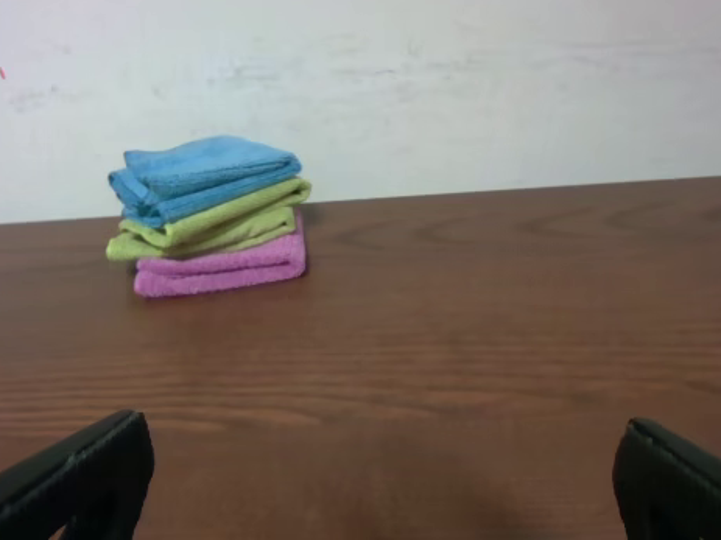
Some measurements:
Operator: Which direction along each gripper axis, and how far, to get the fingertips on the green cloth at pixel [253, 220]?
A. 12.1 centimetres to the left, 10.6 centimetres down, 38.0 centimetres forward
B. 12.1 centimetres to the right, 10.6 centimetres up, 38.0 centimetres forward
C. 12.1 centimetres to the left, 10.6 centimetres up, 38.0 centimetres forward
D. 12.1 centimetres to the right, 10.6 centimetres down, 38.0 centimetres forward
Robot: A
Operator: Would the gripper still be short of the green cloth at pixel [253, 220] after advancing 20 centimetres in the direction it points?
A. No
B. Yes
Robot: B
